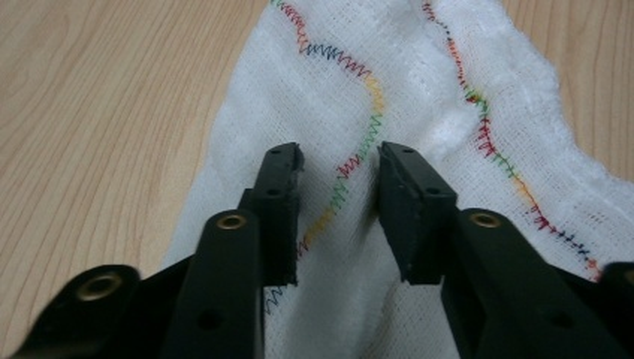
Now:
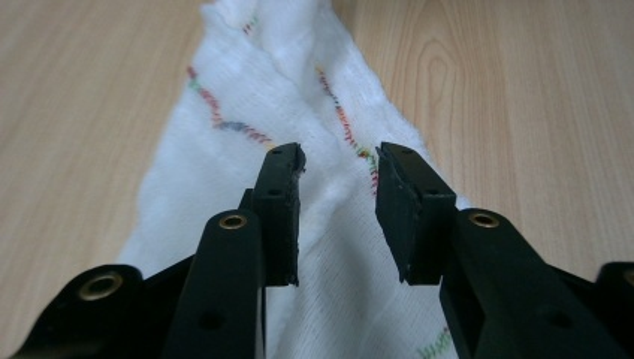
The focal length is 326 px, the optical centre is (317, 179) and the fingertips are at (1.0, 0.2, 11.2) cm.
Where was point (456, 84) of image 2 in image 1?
[609, 11]
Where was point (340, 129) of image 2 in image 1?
[453, 62]
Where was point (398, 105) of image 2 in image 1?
[527, 35]
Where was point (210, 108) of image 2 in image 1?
[294, 27]
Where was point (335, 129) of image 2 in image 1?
[451, 57]
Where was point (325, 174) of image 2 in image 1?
[435, 110]
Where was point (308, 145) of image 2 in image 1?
[417, 74]
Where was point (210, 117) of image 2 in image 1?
[294, 39]
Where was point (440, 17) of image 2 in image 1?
out of view
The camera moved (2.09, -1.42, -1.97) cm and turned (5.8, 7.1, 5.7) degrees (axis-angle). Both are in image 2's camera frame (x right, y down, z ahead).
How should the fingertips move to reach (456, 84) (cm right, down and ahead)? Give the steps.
Same point in image 1: (609, 11)
Lens distortion: small
Corrected for the turn = (609, 11) rotated by (-5.8, -7.1, -5.7) degrees = (519, 41)
Parallax in x = 519 - 456 = 63 px
Pixels from centre = 519 - 317 = 202 px
Depth = (focal length * move right - pixels from centre * move ahead) / parallax = (326 * 2.09 - 202 * (-1.97)) / 63 = (681.34 - (-397.94)) / 63 = 1079.28 / 63 = 17.1 cm
Right of the camera = (x - centre x) * depth / focal length = (456 - 317) * 17.1 / 326 = 7.3 cm
Down from the camera = (y - centre y) * depth / focal length = (84 - 179) * 17.1 / 326 = -5.0 cm
Offset = (right, down, depth) - fingertips = (7.3, -5.0, 17.1) - (1.0, 0.2, 11.2) = (6.3, -5.2, 5.9) cm
Is that point where the fingertips would close? no
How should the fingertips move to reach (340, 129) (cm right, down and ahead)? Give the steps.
Same point in image 1: (453, 62)
Lens distortion: small
Corrected for the turn = (453, 62) rotated by (-5.8, -7.1, -5.7) degrees = (395, 92)
Parallax in x = 395 - 340 = 55 px
Pixels from centre = 395 - 317 = 78 px
Depth = (focal length * move right - pixels from centre * move ahead) / parallax = (326 * 2.09 - 78 * (-1.97)) / 55 = (681.34 - (-153.66)) / 55 = 835 / 55 = 15.2 cm
Right of the camera = (x - centre x) * depth / focal length = (340 - 317) * 15.2 / 326 = 1.1 cm
Down from the camera = (y - centre y) * depth / focal length = (129 - 179) * 15.2 / 326 = -2.3 cm
Offset = (right, down, depth) - fingertips = (1.1, -2.3, 15.2) - (1.0, 0.2, 11.2) = (0.1, -2.5, 4.0) cm
Is that point where the fingertips would close? no
